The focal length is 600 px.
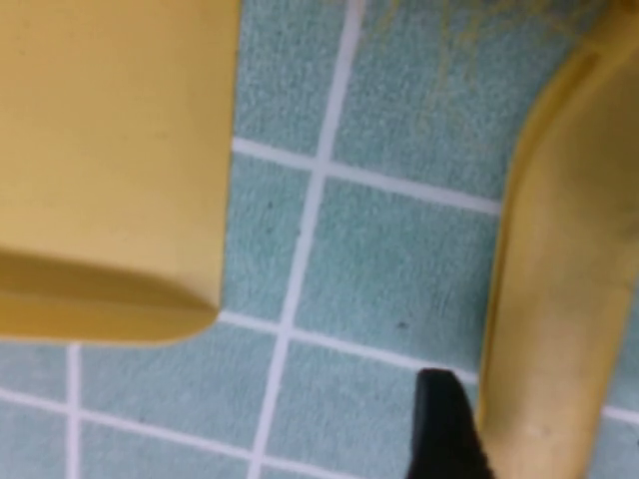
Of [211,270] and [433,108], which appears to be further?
[211,270]

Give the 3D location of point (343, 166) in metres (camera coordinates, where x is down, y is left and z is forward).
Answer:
(-0.017, -0.005, 0.119)

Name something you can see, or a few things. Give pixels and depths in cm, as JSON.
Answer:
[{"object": "handle", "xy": [554, 289], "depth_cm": 11.9}]

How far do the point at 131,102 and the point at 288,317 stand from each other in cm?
5.6

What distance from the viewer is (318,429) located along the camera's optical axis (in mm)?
152

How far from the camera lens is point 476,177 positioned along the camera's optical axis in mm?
117

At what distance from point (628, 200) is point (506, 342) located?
3.7cm

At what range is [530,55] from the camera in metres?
0.105

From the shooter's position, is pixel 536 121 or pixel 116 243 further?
pixel 116 243

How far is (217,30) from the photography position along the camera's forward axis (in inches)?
4.26

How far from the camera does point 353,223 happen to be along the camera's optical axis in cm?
12.4

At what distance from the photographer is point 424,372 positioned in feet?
0.373

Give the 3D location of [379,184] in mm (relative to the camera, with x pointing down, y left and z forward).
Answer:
(-14, -12, 120)

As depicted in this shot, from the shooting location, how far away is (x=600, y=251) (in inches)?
4.53

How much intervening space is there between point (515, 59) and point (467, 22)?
11 millimetres

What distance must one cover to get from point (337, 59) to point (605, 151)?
5.0cm

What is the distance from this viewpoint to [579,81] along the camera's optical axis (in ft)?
0.343

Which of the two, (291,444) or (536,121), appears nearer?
(536,121)
